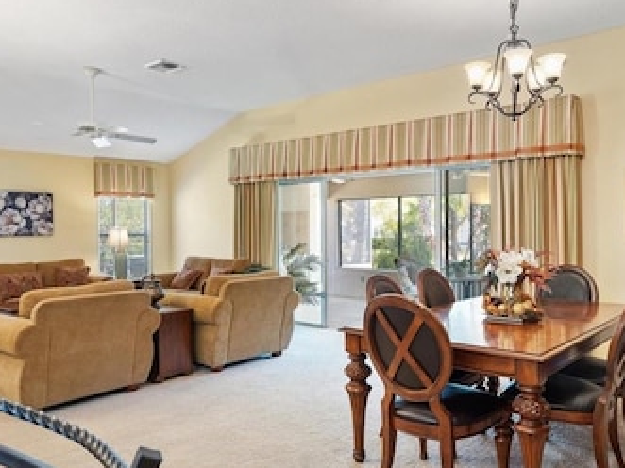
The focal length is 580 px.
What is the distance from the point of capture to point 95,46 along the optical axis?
510 centimetres

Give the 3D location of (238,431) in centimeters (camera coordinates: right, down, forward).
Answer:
(-47, 125, 364)

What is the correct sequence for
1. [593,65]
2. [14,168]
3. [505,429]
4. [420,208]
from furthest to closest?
[14,168] > [420,208] > [593,65] > [505,429]

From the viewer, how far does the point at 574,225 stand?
4.99 metres

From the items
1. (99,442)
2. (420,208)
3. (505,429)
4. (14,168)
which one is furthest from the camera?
(14,168)

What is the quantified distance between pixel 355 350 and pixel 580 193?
10.0 feet

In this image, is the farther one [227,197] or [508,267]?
[227,197]

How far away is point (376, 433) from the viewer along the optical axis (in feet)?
11.7

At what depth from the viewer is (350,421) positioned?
3.81 meters

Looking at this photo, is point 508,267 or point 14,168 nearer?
point 508,267

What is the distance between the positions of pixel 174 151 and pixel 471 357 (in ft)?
23.4

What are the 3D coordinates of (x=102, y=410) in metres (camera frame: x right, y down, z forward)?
(-1.48, 1.25, 4.07)

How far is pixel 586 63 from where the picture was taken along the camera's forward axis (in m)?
4.99

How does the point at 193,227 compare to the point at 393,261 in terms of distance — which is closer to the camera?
the point at 393,261

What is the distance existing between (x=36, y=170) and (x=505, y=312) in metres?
6.87

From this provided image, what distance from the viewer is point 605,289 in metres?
4.94

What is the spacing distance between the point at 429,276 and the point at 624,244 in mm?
1903

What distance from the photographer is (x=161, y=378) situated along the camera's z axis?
4.83 metres

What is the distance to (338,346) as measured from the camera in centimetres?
624

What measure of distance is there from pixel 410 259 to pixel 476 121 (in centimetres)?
178

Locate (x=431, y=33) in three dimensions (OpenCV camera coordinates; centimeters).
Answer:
(100, -169, 489)

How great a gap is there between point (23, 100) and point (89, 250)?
8.63 ft

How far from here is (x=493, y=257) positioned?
3.42 m
